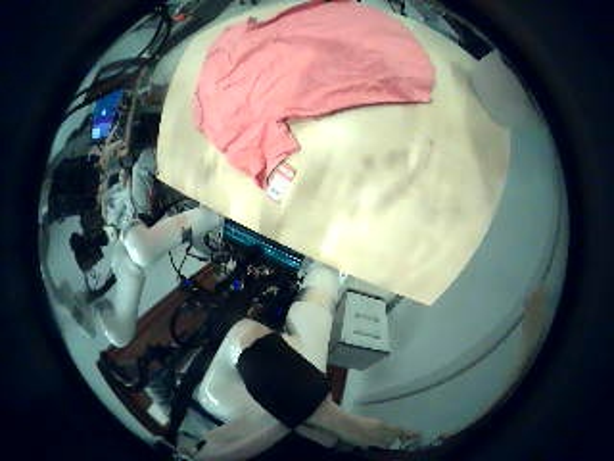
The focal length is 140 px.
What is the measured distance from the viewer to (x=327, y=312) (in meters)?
0.259

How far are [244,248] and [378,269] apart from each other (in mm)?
443

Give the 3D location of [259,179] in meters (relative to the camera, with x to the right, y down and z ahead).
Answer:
(-0.099, -0.110, 0.320)

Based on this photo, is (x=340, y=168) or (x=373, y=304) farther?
(x=373, y=304)

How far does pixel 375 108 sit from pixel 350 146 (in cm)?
9.4

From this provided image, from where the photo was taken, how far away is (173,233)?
12.98 inches

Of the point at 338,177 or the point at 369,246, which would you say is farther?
the point at 369,246

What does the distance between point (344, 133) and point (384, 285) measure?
37.0cm

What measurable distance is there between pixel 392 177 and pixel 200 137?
53.3 cm

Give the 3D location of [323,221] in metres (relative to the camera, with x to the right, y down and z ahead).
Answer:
(0.047, -0.011, 0.325)

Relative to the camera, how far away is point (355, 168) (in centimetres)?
26.2

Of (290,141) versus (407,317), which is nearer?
(290,141)

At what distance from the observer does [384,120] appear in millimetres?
209

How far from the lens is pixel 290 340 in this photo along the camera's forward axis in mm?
191

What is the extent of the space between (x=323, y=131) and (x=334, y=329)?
1375 millimetres

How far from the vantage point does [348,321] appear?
93.3 centimetres

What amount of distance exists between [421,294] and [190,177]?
0.815m

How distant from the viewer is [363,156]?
0.249 metres

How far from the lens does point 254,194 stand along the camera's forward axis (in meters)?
0.357

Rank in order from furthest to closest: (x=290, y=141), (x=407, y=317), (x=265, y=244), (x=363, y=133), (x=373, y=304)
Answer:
(x=373, y=304) > (x=407, y=317) > (x=265, y=244) > (x=290, y=141) > (x=363, y=133)

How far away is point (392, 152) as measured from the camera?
0.228 metres

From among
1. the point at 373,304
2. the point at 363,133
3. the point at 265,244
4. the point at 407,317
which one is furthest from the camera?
the point at 373,304

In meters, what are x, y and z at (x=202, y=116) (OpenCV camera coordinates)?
(-0.303, -0.334, 0.309)
